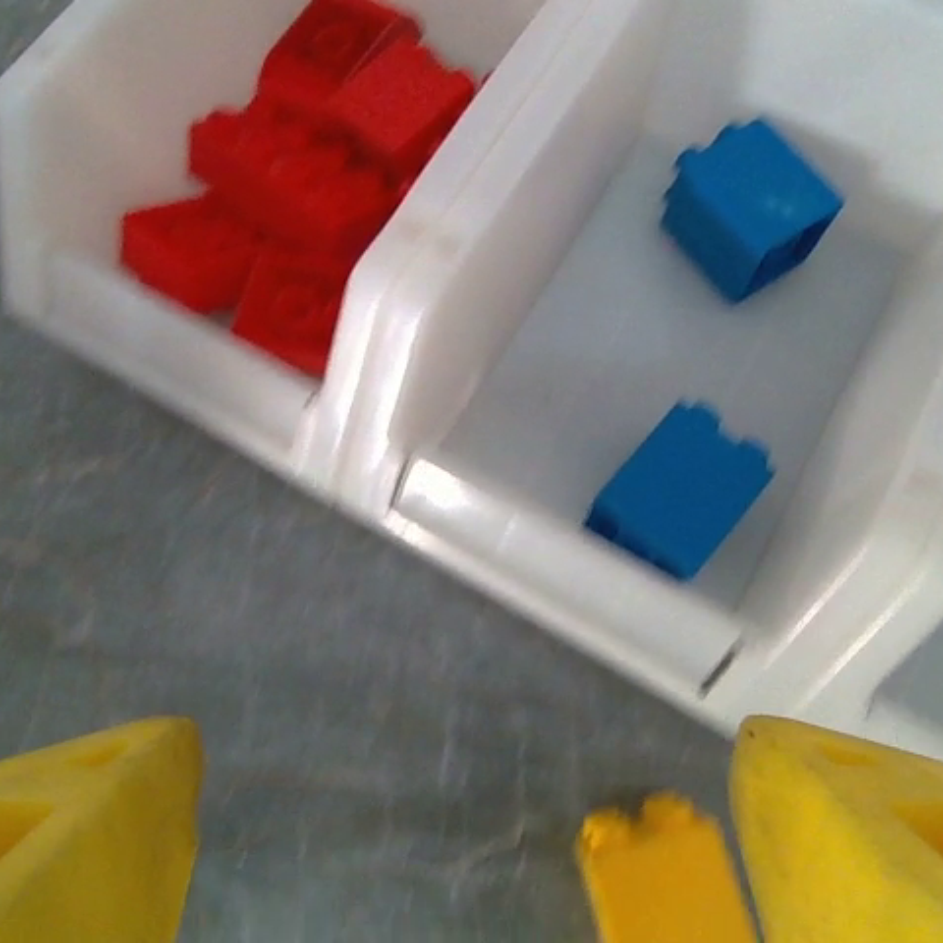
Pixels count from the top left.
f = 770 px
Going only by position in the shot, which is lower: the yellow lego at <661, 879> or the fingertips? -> the yellow lego at <661, 879>
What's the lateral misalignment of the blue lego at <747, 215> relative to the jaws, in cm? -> 8.2 cm right
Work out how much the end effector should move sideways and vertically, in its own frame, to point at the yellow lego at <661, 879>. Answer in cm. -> 4.4 cm right, then 8.9 cm down
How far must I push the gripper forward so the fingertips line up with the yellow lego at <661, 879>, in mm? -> ~47 mm
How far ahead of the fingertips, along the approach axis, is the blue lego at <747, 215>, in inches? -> ~6.4 in
